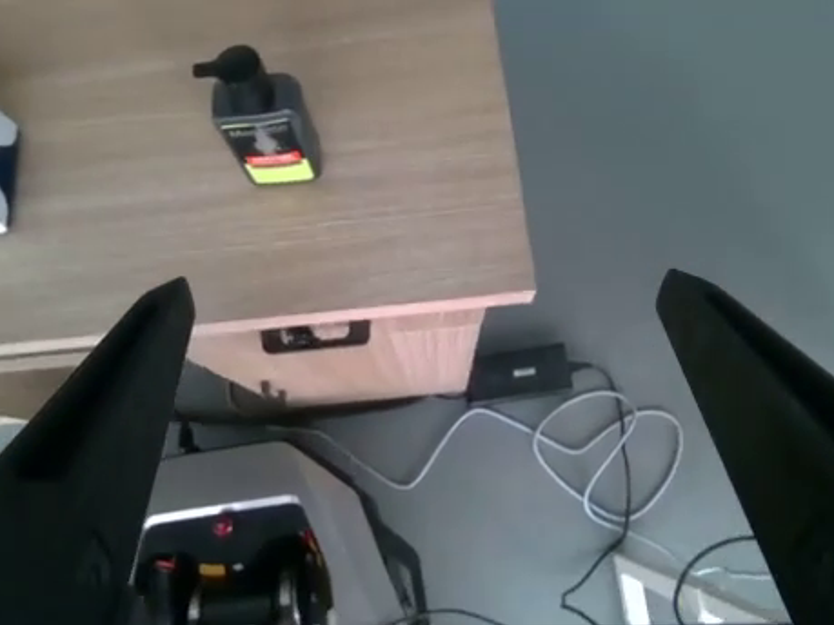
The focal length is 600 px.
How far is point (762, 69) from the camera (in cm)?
129.6
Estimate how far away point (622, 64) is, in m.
1.330
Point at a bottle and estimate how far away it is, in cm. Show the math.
Location: (262, 120)
Endpoints: (222, 135), (301, 100)
Apparent span = √((301 - 222)² + (135 - 100)²) = 86 px
True span ≈ 6.3 cm
Depth = focal length · true span / apparent span = 600 · 6.3 / 86 = 44.0 cm
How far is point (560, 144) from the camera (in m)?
1.287
